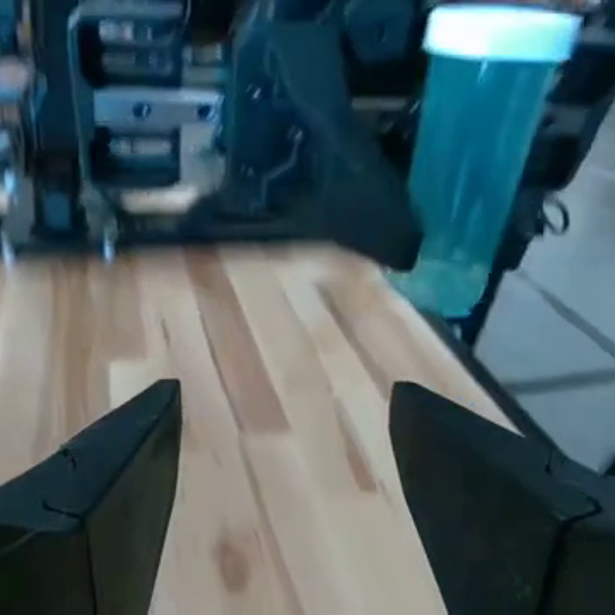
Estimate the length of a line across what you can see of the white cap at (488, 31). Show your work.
Real size ≈ 2.8 cm
Endpoints: (428, 29), (578, 36)
Apparent size = √((578 − 428)² + (36 − 29)²) = 150 px
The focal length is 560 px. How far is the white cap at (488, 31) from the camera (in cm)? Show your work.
Distance = focal length × real size / apparent size = 560 × 2.8 / 150 = 10.5 cm
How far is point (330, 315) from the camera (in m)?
0.56
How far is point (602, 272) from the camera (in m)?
2.69
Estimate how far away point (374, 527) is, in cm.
35.6
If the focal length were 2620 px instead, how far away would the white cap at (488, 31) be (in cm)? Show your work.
Distance = focal length × real size / apparent size = 2620 × 2.8 / 150 = 48.9 cm
